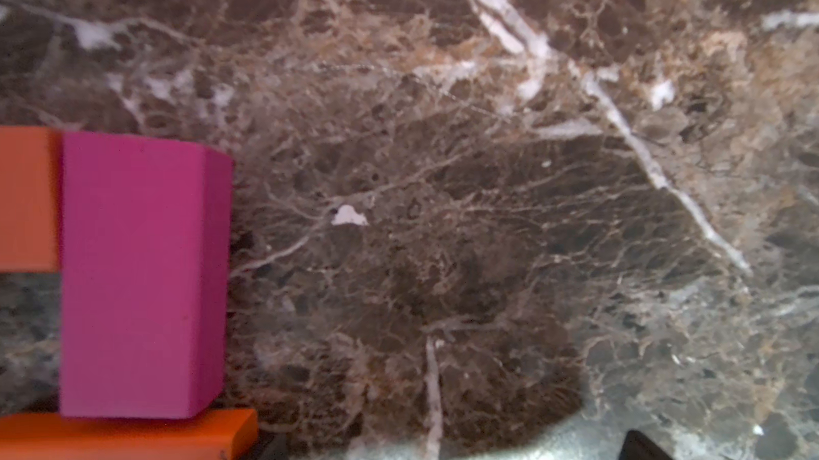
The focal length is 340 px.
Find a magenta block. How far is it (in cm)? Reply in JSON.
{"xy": [146, 191], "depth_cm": 7.6}
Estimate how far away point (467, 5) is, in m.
0.098
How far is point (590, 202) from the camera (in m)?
0.105
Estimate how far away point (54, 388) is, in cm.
9.0
